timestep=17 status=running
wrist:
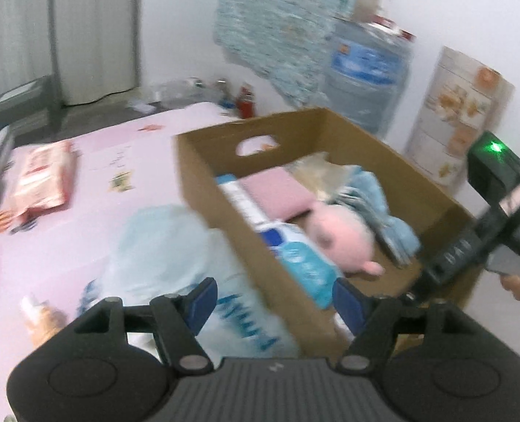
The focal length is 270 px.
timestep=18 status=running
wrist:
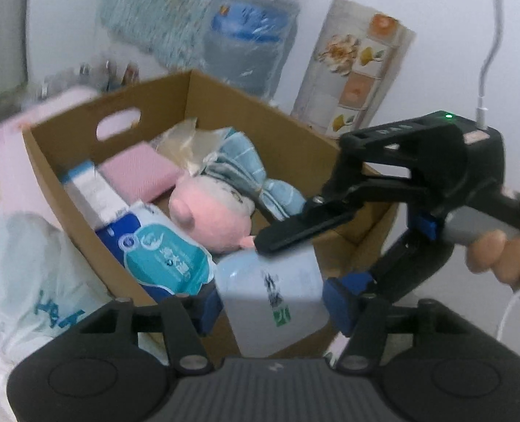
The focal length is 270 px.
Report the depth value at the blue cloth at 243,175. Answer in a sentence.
Looking through the camera, the blue cloth at 243,175 is about 325 millimetres away.

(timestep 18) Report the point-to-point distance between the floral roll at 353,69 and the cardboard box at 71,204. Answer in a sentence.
distance from the floral roll at 353,69 to the cardboard box at 71,204 is roughly 637 millimetres

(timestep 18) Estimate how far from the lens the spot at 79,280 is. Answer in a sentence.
The camera sees the spot at 79,280 at a depth of 169 millimetres.

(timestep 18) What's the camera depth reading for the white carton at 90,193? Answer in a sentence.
The picture puts the white carton at 90,193 at a depth of 310 millimetres.

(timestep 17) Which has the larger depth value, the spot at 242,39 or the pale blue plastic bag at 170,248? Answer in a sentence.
Between the spot at 242,39 and the pale blue plastic bag at 170,248, the one lying at greater depth is the spot at 242,39.

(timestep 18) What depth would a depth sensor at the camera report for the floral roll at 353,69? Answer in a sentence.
Seen from the camera, the floral roll at 353,69 lies at a depth of 570 millimetres.

